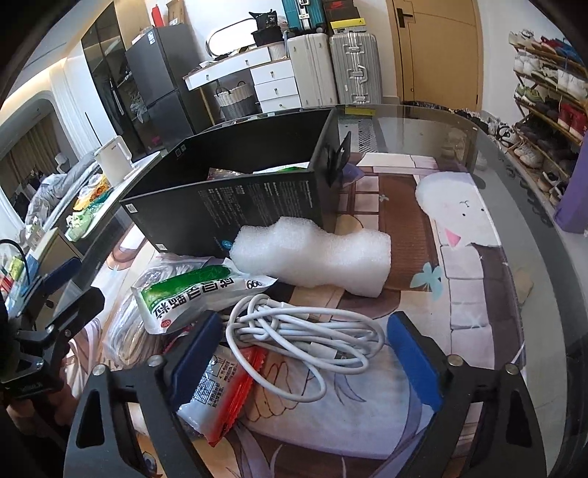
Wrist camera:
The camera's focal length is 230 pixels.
Q1. the white foam block at pixel (316, 254) how wide
Use centimeters. Round it.
A1. 4

Q2. Tell me which of the red-and-white packet at pixel (221, 390) and the black box at pixel (235, 199) sits nearer to the lens.
A2. red-and-white packet

Q3. If I'm looking through this camera, how far away is the green-and-white packet at pixel (199, 291)? Use centimeters. Round it.
A3. 11

Q4. What is the distance between the camera and the white foam block at pixel (316, 254)? Use centimeters. Round it.
A4. 12

